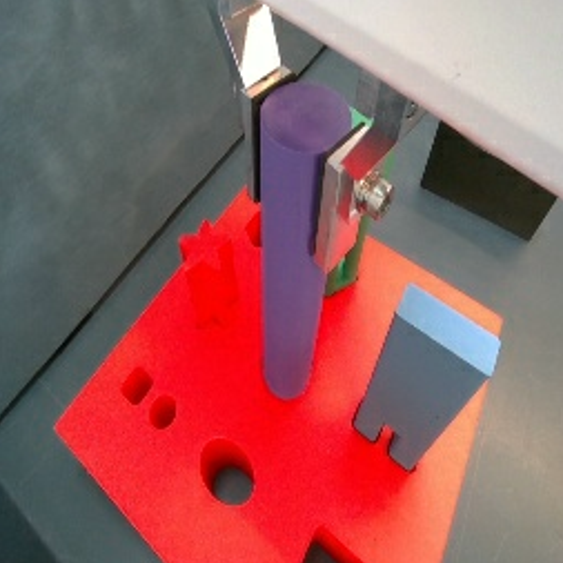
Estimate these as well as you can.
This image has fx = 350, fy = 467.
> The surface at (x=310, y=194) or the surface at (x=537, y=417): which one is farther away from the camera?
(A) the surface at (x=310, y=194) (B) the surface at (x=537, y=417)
B
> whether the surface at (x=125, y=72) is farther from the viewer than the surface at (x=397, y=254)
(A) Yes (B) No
A
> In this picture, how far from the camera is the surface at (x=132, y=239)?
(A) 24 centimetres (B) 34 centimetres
B
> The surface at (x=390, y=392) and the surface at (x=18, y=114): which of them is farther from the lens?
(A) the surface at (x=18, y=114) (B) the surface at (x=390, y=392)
A
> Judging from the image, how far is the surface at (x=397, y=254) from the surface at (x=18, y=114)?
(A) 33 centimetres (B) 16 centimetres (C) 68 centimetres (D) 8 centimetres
A
